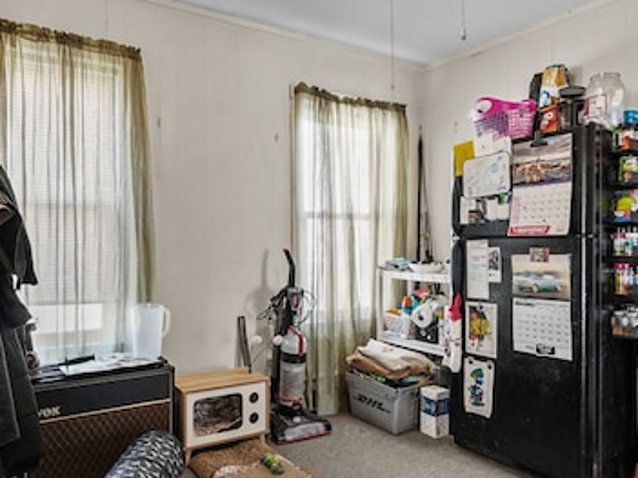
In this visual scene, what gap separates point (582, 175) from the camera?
265cm

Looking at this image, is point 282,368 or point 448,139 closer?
point 282,368

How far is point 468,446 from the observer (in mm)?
3199

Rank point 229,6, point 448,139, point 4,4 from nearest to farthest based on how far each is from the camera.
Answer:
point 4,4
point 229,6
point 448,139

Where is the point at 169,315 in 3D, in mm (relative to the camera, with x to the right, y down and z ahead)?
(-928, 469, 3204)

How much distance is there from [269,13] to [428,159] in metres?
1.76

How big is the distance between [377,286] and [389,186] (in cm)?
78

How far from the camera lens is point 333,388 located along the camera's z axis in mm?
3863

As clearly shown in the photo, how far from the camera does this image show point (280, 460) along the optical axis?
2813 mm

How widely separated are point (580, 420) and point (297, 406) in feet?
5.33

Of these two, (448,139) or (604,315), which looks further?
(448,139)

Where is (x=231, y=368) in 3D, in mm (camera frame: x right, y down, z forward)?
(-589, 853, 3487)

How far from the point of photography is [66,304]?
278 centimetres

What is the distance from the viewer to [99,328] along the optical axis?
2907mm

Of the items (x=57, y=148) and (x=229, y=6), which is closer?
(x=57, y=148)

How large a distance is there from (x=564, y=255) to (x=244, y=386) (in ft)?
6.08

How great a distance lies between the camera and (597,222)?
2657 mm

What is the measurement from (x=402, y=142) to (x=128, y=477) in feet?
10.1

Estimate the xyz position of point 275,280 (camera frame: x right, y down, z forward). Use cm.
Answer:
(-32, 29, 369)

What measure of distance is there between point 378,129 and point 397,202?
1.90ft

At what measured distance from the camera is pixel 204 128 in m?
3.35

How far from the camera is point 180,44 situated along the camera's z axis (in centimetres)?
323

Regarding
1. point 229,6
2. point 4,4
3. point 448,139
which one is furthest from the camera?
point 448,139
